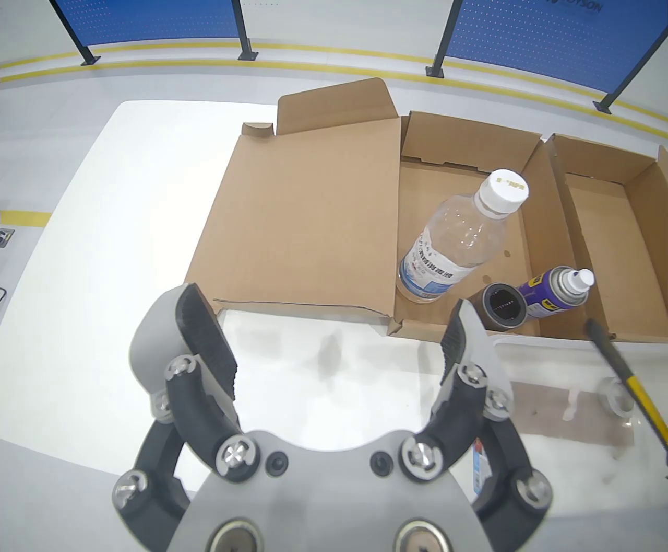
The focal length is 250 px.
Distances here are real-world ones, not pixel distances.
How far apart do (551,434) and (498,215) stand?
283mm

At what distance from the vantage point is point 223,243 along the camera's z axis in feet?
1.13

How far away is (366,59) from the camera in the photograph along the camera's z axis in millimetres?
1848

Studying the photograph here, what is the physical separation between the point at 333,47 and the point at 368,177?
226.5cm

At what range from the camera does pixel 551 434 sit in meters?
0.27

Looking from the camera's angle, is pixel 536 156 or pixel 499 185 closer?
pixel 499 185

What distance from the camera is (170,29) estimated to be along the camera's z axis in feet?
5.81

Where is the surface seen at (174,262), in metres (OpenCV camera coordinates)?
(-0.216, -0.033, 0.344)

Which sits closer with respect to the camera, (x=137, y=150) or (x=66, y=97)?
(x=137, y=150)

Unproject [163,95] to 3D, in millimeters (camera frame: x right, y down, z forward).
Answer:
(-1173, -1356, 1680)

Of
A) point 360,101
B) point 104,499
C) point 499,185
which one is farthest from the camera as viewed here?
point 360,101

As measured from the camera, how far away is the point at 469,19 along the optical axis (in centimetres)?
152.7

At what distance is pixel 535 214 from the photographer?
13.84 inches

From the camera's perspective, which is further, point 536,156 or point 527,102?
point 527,102

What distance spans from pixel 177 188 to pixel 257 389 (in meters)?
0.33

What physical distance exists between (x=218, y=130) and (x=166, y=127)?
0.328ft

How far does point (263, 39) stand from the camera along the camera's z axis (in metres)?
1.83

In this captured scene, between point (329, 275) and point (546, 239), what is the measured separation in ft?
1.00

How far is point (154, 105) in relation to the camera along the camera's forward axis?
0.46m

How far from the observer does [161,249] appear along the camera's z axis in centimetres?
35.1

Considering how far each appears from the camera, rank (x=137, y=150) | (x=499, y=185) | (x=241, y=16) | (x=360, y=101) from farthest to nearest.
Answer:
(x=241, y=16), (x=137, y=150), (x=360, y=101), (x=499, y=185)

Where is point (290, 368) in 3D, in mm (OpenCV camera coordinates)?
(-44, 99, 298)

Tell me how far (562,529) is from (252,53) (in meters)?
2.78
